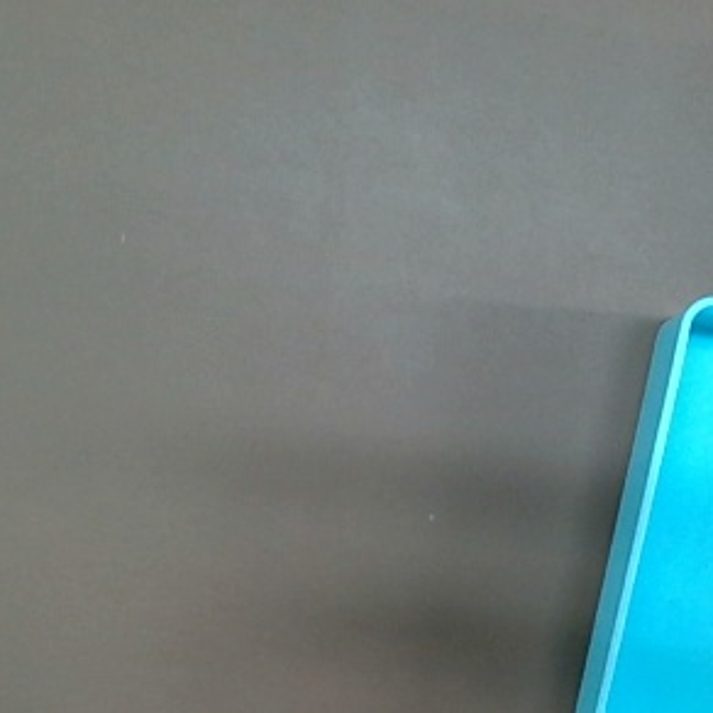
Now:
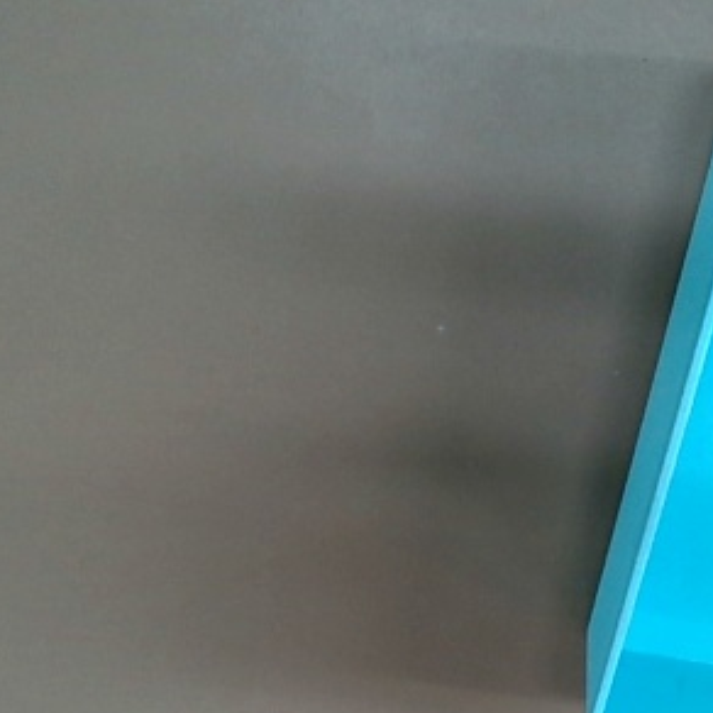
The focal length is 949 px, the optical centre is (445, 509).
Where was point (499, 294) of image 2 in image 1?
[479, 490]
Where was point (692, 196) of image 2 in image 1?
[631, 414]
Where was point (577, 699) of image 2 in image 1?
out of view
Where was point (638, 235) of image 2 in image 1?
[590, 444]
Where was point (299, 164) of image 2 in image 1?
[319, 387]
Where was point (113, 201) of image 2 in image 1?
[167, 413]
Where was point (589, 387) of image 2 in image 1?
[554, 566]
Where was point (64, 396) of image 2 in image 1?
[109, 572]
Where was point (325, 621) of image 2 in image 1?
out of view
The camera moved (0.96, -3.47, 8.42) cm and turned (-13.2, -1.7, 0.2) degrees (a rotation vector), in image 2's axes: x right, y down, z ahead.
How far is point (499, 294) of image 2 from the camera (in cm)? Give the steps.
In image 1: (479, 490)
Lens distortion: small
Without the rotation = (479, 490) rotated by (13.2, 1.7, -0.2) degrees = (508, 266)
Parallax in y = 266 - 294 = -28 px
Pixels from centre = 266 - 509 = -243 px
Depth = (focal length * move down - pixels from centre * move ahead) / parallax = (949 * (-3.47) - (-243) * 8.42) / (-28) = (-3293.03 - (-2046.06)) / (-28) = -1246.97 / (-28) = 44.5 cm
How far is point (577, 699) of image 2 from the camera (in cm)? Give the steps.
In image 1: out of view, so can't triangulate
Depth ~ 54.8 cm
